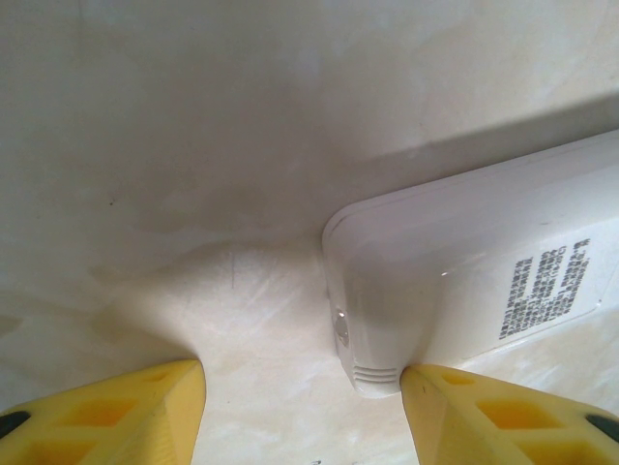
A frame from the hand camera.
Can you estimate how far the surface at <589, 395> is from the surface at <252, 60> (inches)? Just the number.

8.4

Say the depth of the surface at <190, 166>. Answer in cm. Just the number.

6.5

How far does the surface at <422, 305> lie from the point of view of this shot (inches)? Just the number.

3.0

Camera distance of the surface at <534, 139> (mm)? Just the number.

86

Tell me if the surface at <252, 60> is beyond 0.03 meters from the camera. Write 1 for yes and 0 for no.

1

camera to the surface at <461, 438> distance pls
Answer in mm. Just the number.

64

